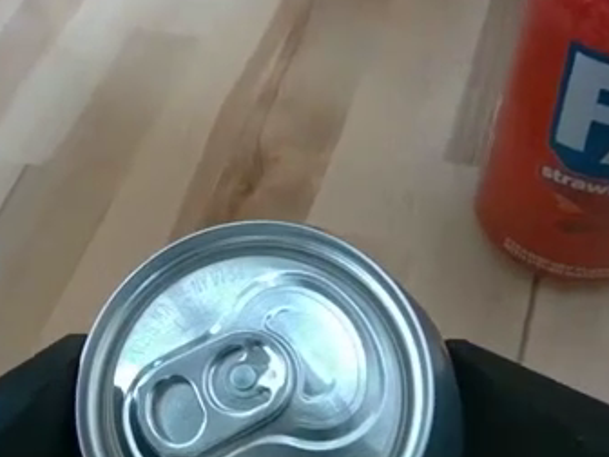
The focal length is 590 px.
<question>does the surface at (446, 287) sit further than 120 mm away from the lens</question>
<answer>yes</answer>
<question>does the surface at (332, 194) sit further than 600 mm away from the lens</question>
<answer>no</answer>
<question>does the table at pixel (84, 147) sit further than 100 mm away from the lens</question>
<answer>yes</answer>
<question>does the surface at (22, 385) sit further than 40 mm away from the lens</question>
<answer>yes</answer>
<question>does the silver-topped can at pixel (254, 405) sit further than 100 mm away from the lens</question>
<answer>no</answer>
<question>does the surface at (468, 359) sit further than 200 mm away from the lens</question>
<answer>no</answer>
